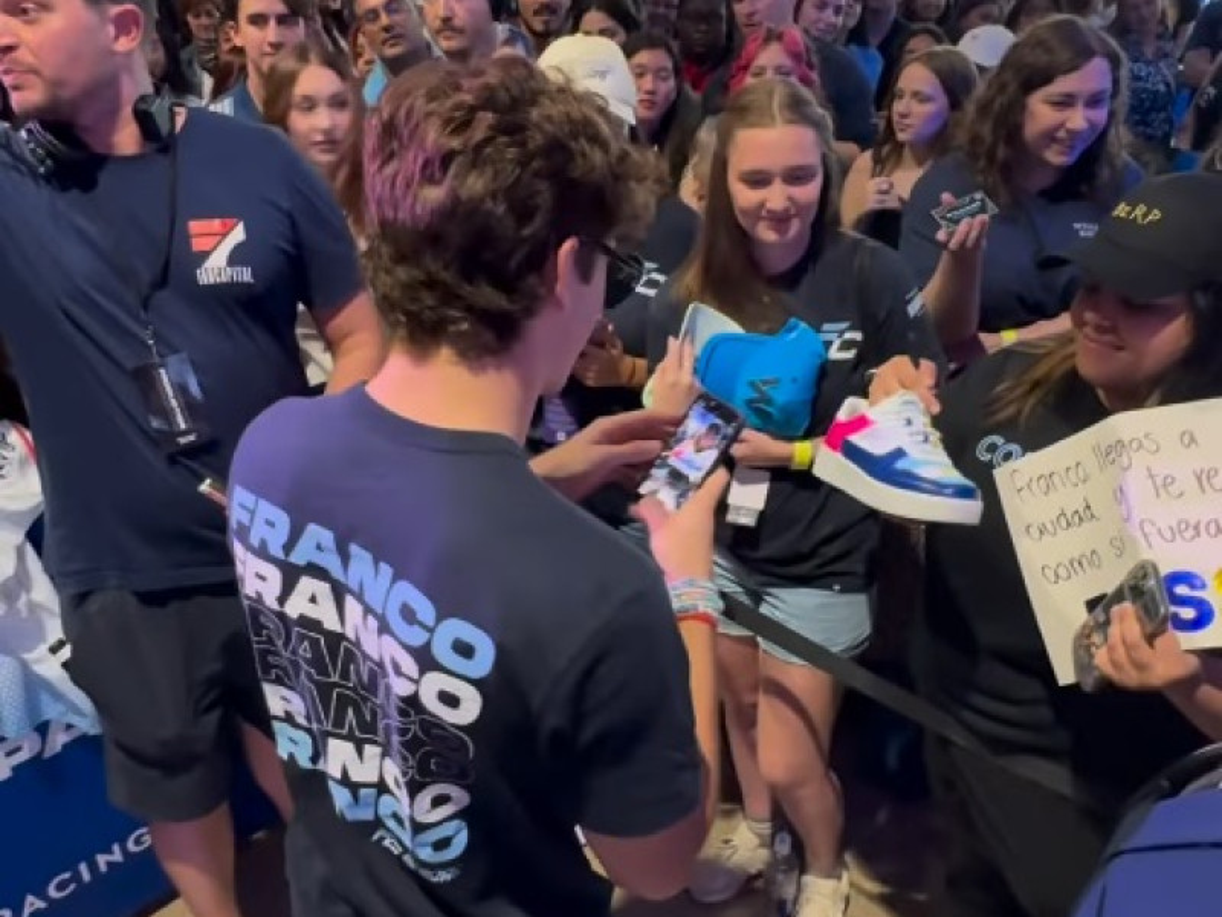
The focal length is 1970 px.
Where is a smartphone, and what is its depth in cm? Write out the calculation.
Position in the image: (1100, 619)
Edge pixels: (1076, 674), (1161, 572)
Apparent size = sqrt((1161 - 1076)^2 + (674 - 572)^2) = 133 px
Actual size: about 15.8 cm
Distance = focal length * actual size / apparent size = 1970 * 15.8 / 133 = 234.0 cm
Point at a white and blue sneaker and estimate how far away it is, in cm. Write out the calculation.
Position in the image: (895, 462)
Edge pixels: (833, 422), (979, 517)
Apparent size = sqrt((979 - 833)^2 + (517 - 422)^2) = 174 px
Actual size: about 23.1 cm
Distance = focal length * actual size / apparent size = 1970 * 23.1 / 174 = 261.5 cm
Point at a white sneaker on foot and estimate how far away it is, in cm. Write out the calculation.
Position in the image: (729, 867)
Edge pixels: (694, 899), (758, 838)
Apparent size = sqrt((758 - 694)^2 + (899 - 838)^2) = 88 px
Actual size: about 16.2 cm
Distance = focal length * actual size / apparent size = 1970 * 16.2 / 88 = 362.7 cm
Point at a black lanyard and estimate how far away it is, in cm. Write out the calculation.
Position in the image: (130, 263)
Edge pixels: (155, 358), (176, 126)
Apparent size = sqrt((176 - 155)^2 + (358 - 126)^2) = 233 px
Actual size: about 32.3 cm
Distance = focal length * actual size / apparent size = 1970 * 32.3 / 233 = 273.1 cm
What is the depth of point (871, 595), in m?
3.32
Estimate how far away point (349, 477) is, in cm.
198.7
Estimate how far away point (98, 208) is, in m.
2.72
